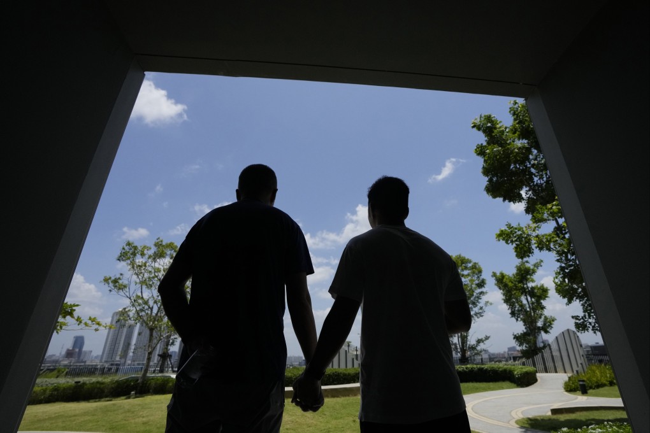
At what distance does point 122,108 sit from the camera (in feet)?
5.14

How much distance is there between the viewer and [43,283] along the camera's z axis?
1.15 m

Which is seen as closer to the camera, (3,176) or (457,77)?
(3,176)

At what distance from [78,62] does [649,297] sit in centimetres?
235

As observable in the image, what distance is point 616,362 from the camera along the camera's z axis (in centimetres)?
132

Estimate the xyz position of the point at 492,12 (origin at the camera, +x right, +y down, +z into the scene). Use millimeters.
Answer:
(763, -928, 1399)

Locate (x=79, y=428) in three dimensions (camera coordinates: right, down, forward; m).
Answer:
(-2.95, 2.56, 3.71)

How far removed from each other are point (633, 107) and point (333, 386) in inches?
178

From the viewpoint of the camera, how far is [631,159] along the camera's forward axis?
1175 mm

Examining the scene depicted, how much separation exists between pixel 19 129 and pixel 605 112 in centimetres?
218

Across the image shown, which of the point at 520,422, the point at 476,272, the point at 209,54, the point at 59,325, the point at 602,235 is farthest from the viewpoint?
the point at 476,272

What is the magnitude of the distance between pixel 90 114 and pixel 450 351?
1717 mm

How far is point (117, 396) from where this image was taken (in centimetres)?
654

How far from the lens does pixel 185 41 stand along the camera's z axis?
1.57 meters

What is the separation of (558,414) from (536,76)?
560 centimetres

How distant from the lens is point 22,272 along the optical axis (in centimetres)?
104

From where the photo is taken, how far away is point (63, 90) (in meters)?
1.17

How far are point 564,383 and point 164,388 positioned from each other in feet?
30.7

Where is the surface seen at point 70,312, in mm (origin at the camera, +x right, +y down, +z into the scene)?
(-1845, 699, 2232)

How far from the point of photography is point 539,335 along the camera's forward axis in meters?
12.0

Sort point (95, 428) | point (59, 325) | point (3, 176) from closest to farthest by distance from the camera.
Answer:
1. point (3, 176)
2. point (59, 325)
3. point (95, 428)

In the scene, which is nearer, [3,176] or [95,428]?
[3,176]

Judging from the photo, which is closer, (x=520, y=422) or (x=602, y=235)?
(x=602, y=235)
